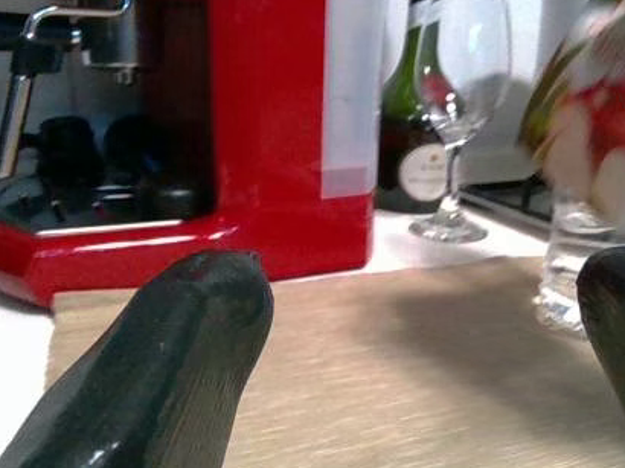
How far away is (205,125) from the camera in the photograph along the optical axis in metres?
0.375

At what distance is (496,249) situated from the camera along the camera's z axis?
0.470 m

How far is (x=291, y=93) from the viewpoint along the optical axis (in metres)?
0.367

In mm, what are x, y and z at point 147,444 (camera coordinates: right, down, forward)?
(-15, 20, 61)

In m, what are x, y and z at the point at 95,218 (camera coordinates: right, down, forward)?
(-0.126, -0.009, 0.377)

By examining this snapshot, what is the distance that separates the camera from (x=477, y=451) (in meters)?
0.224

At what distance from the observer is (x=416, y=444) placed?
0.754 ft

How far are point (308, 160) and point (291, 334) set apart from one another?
11.4cm

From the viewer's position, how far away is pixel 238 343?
90 millimetres

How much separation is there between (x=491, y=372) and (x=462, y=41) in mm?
289

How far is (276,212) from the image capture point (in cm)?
38.2

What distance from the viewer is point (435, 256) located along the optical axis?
0.447m

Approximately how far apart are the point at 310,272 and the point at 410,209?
7.11 inches

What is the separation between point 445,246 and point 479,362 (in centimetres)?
18.7

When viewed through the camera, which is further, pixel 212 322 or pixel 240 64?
pixel 240 64

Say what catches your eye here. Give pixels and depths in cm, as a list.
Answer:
- red coffee machine (191,55): 37.7 cm

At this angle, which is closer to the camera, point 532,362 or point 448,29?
point 532,362

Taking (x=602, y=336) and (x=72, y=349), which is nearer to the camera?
(x=602, y=336)
